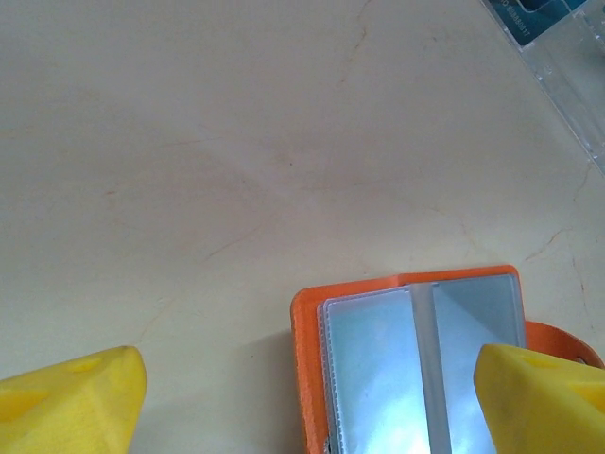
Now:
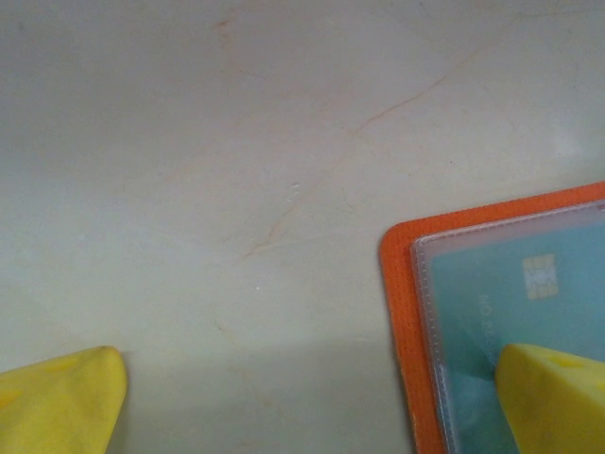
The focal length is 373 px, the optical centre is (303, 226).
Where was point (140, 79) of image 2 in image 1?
[45, 231]
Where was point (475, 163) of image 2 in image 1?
[280, 279]
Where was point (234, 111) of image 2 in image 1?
[116, 251]
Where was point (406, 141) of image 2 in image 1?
[234, 267]
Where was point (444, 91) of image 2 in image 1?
[258, 235]
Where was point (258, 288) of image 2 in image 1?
hidden
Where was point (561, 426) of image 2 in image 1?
on the gripper
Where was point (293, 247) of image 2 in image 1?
[158, 343]
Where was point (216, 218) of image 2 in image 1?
[101, 327]
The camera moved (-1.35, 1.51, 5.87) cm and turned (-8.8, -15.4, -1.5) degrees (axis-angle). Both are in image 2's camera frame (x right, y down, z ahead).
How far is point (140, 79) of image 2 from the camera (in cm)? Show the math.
Match in image 1: (45, 231)
Lens distortion: small
With the camera's turn undone = (45, 231) rotated by (8.8, 15.4, 1.5) degrees = (172, 171)
Parallax in y = 171 − 79 = 92 px
Pixels from centre = 171 − 226 = -55 px
Depth = (focal length × move down − pixels from centre × move ahead) ÷ parallax = (373 × 1.51 − (-55) × 5.87) ÷ 92 = (563.23 − (-322.85)) ÷ 92 = 886.08 ÷ 92 = 9.6 cm
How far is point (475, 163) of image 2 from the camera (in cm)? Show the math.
Match in image 1: (280, 279)
Lens distortion: small
With the camera's turn undone = (280, 279) rotated by (8.8, 15.4, 1.5) degrees = (381, 222)
Parallax in x = 381 − 475 = -94 px
Pixels from centre = 381 − 303 = 78 px
Depth = (focal length × move right − pixels from centre × move ahead) ÷ parallax = (373 × (-1.35) − 78 × 5.87) ÷ (-94) = (-503.55 − 457.86) ÷ (-94) = -961.41 ÷ (-94) = 10.2 cm
